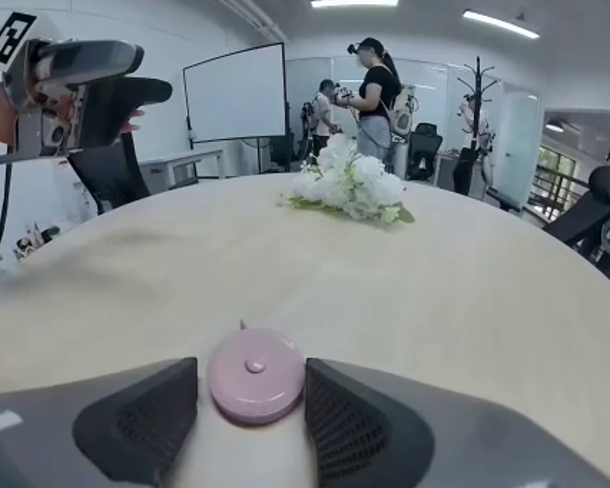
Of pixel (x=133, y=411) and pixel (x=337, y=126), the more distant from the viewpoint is pixel (x=337, y=126).
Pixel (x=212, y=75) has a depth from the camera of 182.3 cm.
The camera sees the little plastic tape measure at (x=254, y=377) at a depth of 9.1 cm.
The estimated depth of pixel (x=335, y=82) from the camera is 357.9 cm.
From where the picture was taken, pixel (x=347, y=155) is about 31.7 cm away.
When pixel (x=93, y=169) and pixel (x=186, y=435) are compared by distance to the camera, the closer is pixel (x=186, y=435).
